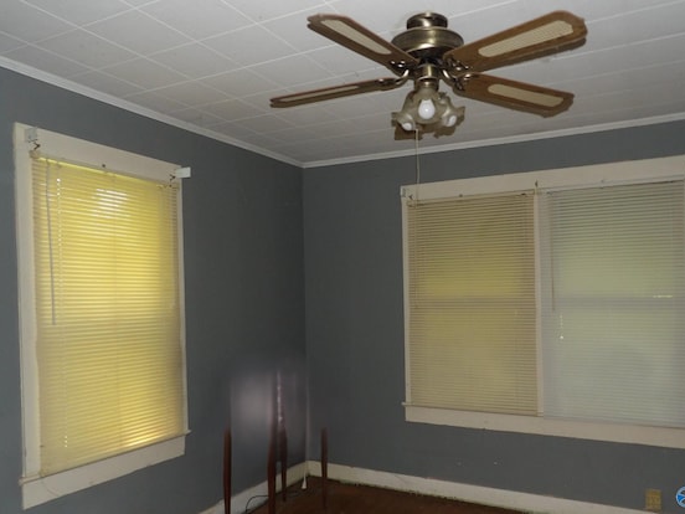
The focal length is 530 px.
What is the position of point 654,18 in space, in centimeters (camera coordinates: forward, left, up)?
(200, -119, 91)

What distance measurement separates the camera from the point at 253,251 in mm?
3844

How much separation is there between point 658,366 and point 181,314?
2.91 m

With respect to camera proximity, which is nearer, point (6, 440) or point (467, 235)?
point (6, 440)

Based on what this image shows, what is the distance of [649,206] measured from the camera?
324cm

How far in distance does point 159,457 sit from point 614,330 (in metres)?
2.85

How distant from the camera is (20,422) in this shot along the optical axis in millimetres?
2384

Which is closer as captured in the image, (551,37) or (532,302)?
(551,37)

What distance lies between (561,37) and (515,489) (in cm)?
318

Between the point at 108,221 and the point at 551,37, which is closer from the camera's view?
the point at 551,37

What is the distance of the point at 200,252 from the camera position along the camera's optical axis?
133 inches

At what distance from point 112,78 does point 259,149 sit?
143 centimetres

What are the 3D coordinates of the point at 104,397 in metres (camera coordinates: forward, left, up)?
(2.74, 1.21, -0.72)

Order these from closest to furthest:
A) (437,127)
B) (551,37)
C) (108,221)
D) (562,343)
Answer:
(551,37) < (437,127) < (108,221) < (562,343)

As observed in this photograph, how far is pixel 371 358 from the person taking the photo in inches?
162

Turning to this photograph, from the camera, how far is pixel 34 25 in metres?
2.04

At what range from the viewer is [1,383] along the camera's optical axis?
2.32 meters

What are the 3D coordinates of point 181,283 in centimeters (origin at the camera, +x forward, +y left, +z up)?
(322, 97, -16)

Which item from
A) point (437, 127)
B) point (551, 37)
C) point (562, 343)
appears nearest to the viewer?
point (551, 37)

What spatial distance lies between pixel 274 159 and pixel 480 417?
2.43 meters

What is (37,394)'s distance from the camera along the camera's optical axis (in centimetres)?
244

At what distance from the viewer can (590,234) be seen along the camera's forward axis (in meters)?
3.39

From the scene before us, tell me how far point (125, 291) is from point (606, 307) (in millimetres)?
2882
